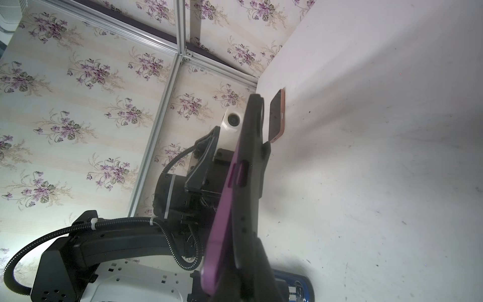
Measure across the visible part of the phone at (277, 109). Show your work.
Physical size: about 15.2 cm
Edge pixels: (276, 140), (278, 91)
Size in the image = sqrt((278 - 276)^2 + (140 - 91)^2) = 49 px
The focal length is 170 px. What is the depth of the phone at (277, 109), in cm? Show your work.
Depth = focal length * physical size / size in the image = 170 * 15.2 / 49 = 52.7 cm
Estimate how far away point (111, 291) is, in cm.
31.7
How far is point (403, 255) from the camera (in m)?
0.16
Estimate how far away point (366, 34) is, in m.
0.27
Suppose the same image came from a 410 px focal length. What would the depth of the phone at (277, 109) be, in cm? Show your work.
Depth = focal length * physical size / size in the image = 410 * 15.2 / 49 = 127.2 cm
